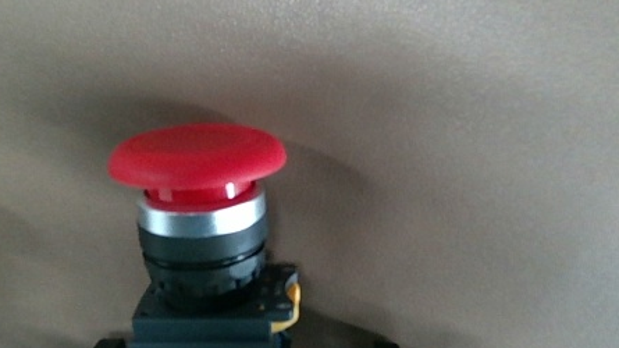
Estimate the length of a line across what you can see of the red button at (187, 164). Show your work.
Real size ≈ 3.7 cm
Edges: (109, 164), (283, 164)
Size in pixels = 283 - 109 = 174 px
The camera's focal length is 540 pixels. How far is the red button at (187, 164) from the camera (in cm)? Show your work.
Depth = focal length · real size / size in pixels = 540 · 3.7 / 174 = 11.5 cm
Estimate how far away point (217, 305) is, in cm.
12.3
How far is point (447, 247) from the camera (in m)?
0.143
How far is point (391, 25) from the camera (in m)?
0.130
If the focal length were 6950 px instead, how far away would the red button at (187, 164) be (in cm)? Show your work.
Depth = focal length · real size / size in pixels = 6950 · 3.7 / 174 = 147.8 cm
